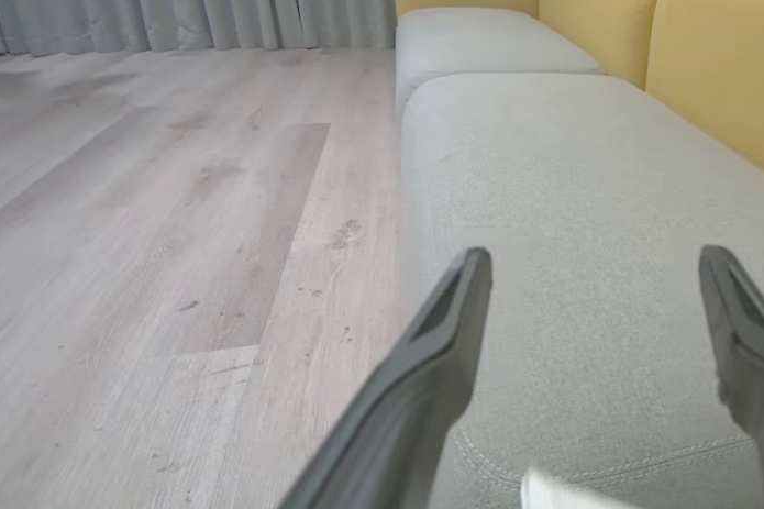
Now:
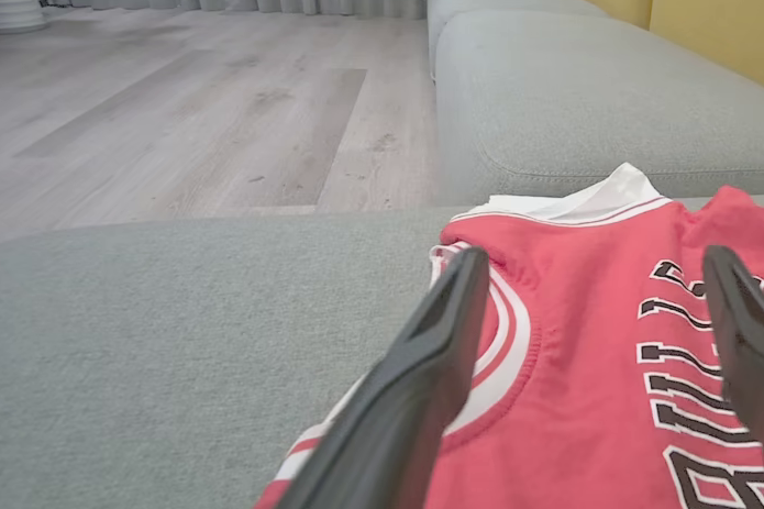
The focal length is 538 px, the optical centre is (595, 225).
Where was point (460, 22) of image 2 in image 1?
[426, 99]
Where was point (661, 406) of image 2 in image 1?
out of view
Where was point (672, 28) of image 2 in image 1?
[673, 93]
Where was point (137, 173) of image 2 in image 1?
[47, 305]
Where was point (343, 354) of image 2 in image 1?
out of view
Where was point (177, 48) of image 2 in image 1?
[117, 107]
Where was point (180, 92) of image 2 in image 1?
[113, 172]
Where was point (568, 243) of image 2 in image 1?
out of view
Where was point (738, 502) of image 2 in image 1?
out of view
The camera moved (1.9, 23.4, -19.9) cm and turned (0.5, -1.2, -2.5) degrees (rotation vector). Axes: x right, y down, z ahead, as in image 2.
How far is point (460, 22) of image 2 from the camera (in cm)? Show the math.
Same point in image 1: (426, 99)
Lens distortion: small
With the camera's turn undone = (426, 99) rotated by (-0.5, 1.2, 2.5) degrees = (444, 98)
Parallax in y = 98 - 22 = 76 px
Pixels from centre = 98 - 225 = -127 px
Depth = (focal length * move down - pixels from centre * move ahead) / parallax = (538 * 23.4 - (-127) * (-19.9)) / 76 = (12589.2 - 2527.3) / 76 = 10061.9 / 76 = 132.4 cm
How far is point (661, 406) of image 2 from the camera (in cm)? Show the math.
Same point in image 1: out of view, so can't triangulate
Depth ~ 21.8 cm
